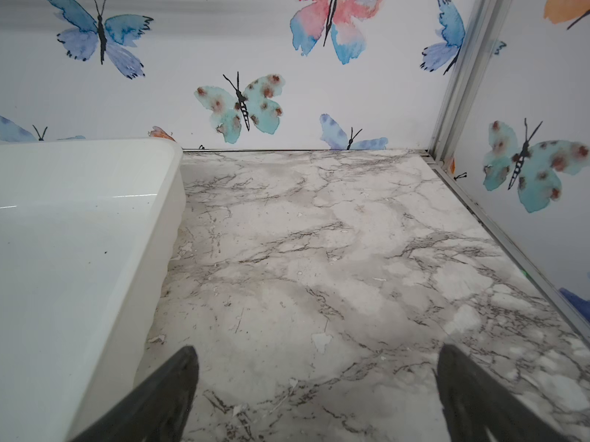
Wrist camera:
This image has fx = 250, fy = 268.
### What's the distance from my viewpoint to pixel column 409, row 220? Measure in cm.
29.9 cm

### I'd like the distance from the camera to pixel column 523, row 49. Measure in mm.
299 mm

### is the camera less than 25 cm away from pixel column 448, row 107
No

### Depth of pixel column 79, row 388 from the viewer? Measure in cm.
10.8 cm

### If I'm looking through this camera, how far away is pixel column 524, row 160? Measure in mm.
303 mm

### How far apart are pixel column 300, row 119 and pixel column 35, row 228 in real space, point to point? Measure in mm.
376 mm

